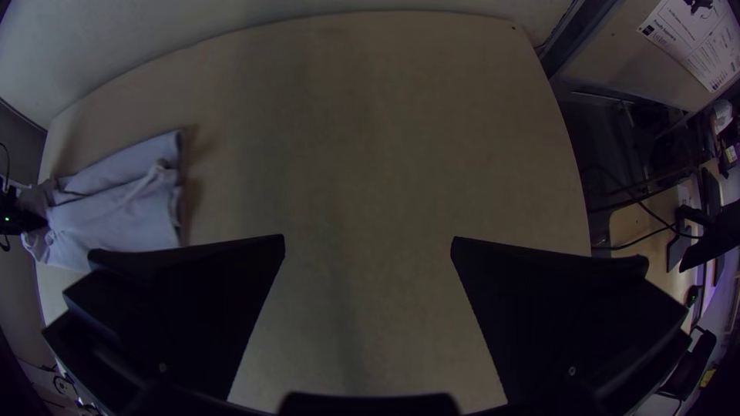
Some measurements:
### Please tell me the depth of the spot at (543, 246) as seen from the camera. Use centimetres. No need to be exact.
25cm

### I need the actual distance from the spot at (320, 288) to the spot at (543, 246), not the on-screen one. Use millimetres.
252mm

